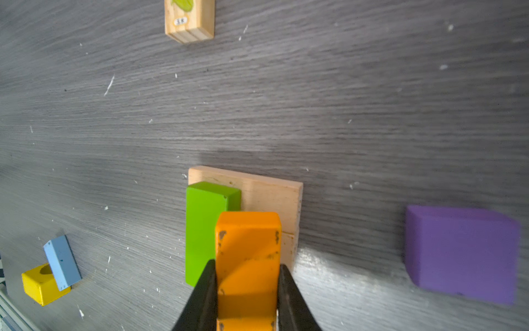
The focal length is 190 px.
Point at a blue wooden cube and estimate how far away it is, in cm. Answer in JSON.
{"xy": [57, 251], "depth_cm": 23.7}
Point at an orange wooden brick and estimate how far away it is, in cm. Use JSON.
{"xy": [247, 231], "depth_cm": 7.6}
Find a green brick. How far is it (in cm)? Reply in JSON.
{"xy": [210, 199], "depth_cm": 10.4}
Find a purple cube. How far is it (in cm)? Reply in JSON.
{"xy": [461, 243], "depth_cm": 7.3}
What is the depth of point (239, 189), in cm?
11.0
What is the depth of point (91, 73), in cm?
18.1
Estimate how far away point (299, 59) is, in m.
0.103
